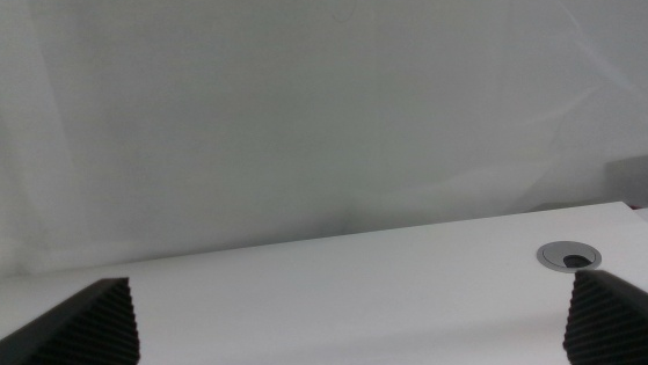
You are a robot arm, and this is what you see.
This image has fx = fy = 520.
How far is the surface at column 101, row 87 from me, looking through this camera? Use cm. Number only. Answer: 53.8
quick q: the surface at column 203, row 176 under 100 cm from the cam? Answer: yes
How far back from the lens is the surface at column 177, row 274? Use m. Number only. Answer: 0.577
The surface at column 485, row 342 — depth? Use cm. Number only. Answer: 41.5
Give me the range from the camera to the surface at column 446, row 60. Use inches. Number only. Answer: 22.2
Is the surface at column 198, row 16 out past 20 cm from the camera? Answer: yes
